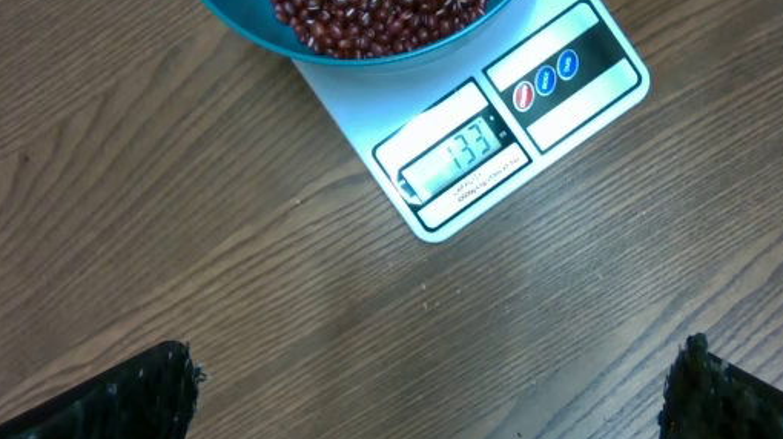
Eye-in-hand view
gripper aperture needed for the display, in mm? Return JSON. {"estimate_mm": 20}
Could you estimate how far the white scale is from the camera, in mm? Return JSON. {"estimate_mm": 266}
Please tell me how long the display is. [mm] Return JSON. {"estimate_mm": 52}
